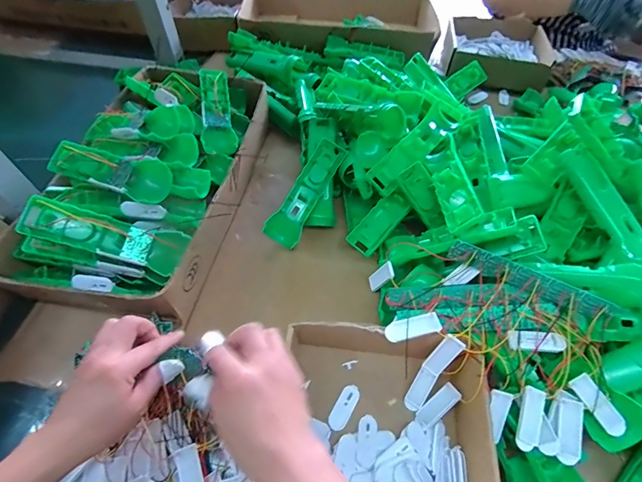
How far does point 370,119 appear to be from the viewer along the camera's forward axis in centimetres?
52.4

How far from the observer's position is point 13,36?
2.839 ft

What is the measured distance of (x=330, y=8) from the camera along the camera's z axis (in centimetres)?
94.9

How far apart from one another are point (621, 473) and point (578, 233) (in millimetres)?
260

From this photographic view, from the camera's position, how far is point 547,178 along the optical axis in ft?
1.425

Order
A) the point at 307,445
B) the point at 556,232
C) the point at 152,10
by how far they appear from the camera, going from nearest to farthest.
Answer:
the point at 307,445, the point at 556,232, the point at 152,10

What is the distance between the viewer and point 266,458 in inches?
10.14

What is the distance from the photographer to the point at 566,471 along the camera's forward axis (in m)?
0.350

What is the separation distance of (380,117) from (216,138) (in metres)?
0.248

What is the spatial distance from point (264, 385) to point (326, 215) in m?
0.300

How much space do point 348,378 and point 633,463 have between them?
30.6 centimetres

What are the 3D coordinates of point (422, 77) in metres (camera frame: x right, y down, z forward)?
(0.174, -0.278, 0.607)

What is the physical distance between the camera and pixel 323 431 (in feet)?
1.240

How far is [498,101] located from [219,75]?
549 mm

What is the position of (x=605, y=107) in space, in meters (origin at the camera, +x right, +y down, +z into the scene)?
(0.502, -0.236, 0.618)

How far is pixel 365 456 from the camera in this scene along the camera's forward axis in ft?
1.203

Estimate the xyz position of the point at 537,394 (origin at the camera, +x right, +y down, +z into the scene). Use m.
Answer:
(0.217, 0.153, 0.352)

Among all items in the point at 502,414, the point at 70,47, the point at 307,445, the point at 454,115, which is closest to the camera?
the point at 307,445

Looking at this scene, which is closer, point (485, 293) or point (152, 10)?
point (485, 293)

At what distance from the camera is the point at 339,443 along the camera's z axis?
373mm

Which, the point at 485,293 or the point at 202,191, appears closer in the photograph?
the point at 485,293

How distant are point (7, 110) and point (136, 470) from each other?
0.918 m

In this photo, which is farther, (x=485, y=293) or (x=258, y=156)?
(x=258, y=156)
